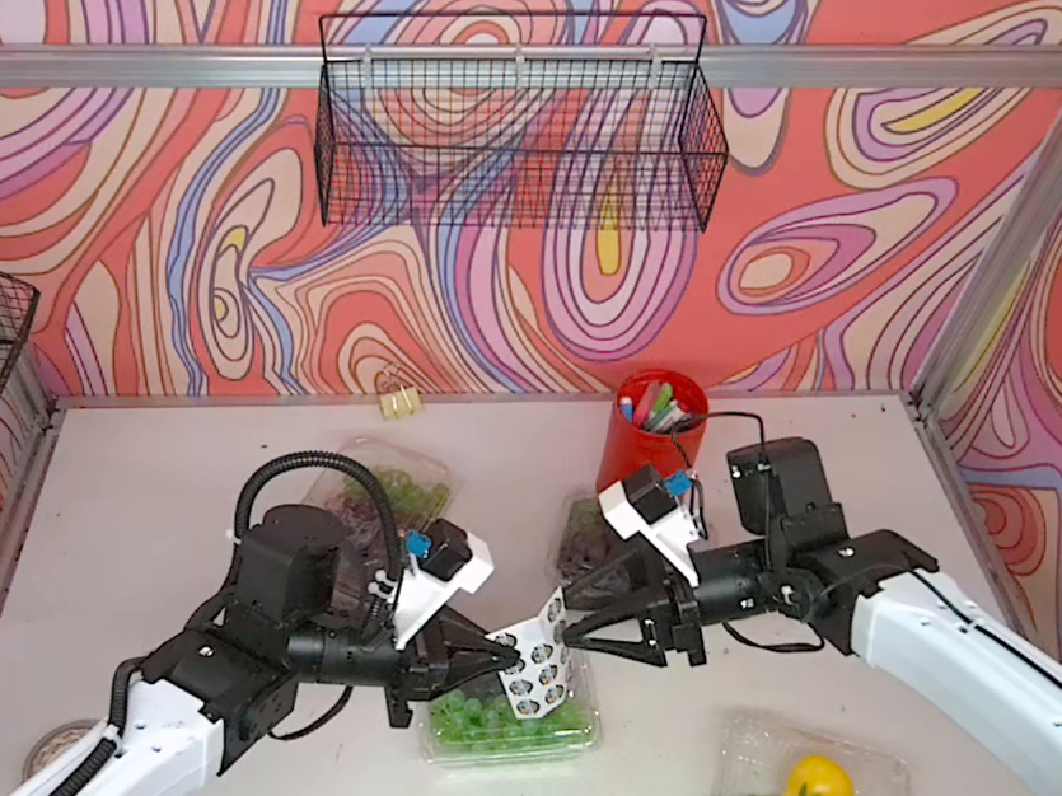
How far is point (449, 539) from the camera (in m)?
0.625
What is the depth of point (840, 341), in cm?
121.4
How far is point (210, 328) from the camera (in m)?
1.184
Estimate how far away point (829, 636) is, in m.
0.627
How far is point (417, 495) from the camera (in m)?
1.099
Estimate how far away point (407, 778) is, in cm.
91.2
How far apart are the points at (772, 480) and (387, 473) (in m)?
0.527
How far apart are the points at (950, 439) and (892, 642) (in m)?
0.783
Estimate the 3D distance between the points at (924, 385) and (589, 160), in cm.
57.3
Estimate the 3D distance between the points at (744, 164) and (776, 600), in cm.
57.5
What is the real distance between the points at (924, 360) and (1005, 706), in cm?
84.2
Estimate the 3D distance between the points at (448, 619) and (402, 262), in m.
0.572
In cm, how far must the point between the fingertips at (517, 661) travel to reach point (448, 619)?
7.1
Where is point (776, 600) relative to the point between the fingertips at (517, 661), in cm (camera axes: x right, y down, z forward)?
18.2, -5.3, -4.8
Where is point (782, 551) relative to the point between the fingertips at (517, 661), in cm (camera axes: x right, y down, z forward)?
18.3, -8.9, -5.8
